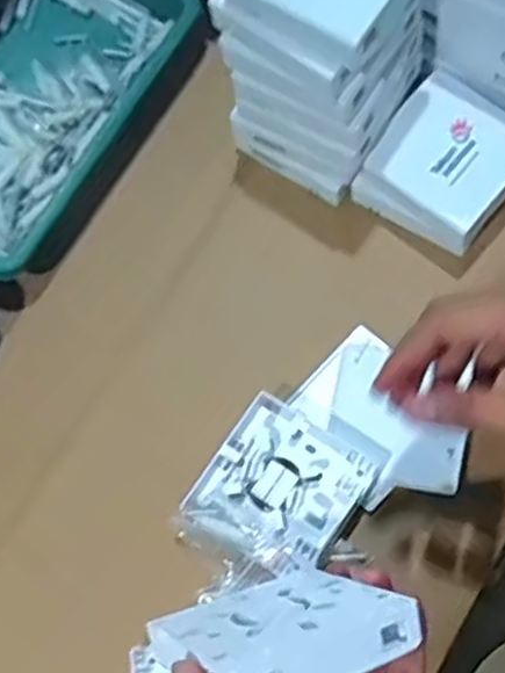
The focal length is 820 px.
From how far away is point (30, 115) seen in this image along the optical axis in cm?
58.6

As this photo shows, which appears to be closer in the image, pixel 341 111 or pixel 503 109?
pixel 341 111

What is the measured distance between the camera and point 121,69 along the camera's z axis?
60.4 cm

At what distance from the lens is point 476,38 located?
497mm

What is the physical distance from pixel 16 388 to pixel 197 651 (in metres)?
0.365

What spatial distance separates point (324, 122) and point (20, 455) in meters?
0.327

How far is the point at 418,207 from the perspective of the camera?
515 mm

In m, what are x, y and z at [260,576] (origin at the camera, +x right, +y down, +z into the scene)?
(0.004, 0.136, 0.455)

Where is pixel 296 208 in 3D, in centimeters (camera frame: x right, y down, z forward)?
(3.1, -8.5, 56.4)

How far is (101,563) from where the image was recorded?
59.9 centimetres

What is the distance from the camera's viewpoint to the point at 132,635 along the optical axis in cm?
57.9

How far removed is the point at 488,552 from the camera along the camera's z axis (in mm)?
461

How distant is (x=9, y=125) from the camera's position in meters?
0.584

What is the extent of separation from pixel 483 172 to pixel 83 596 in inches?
15.72

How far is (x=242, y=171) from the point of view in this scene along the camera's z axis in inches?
22.71

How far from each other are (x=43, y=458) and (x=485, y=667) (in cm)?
78.7

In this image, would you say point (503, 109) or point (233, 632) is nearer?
point (233, 632)

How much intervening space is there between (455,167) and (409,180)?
30 mm

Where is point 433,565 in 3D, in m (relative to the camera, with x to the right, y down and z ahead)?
(0.107, 0.135, 0.465)

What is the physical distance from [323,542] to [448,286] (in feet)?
0.631

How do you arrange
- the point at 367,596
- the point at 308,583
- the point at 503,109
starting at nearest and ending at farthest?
1. the point at 367,596
2. the point at 308,583
3. the point at 503,109

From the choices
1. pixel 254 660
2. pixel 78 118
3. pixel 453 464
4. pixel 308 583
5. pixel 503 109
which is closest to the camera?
pixel 254 660

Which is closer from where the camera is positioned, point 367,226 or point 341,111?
point 341,111
